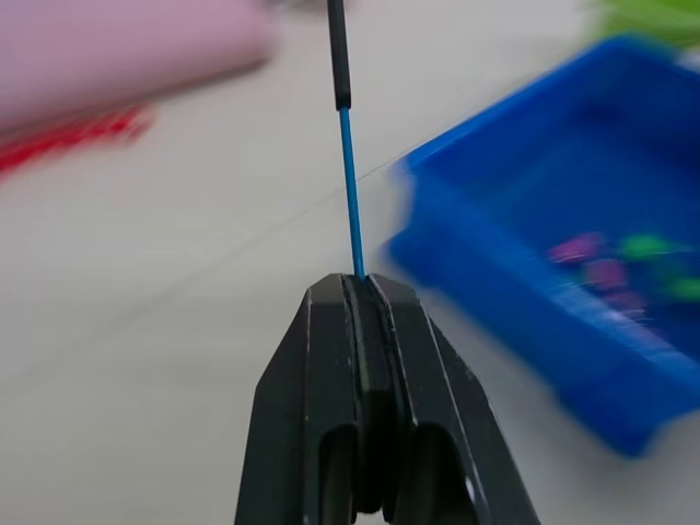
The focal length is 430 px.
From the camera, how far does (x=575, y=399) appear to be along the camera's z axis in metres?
0.22

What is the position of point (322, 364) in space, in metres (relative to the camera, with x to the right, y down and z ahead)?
(-0.004, 0.015, 0.062)

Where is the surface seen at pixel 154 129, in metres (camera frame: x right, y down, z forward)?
(-0.173, -0.118, 0.388)

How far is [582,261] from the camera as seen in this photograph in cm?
27.0

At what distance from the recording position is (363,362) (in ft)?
0.21

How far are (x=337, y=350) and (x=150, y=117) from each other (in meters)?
0.41

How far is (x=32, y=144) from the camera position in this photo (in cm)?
37.0

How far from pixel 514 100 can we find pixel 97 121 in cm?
35.3

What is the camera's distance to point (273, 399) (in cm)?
6.0

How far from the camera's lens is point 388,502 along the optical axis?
0.07 meters

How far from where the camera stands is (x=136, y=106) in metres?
0.41

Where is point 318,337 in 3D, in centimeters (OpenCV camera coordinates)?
(-0.4, 1.2, 6.6)

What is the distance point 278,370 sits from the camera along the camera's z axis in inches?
2.53

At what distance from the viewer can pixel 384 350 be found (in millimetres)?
67
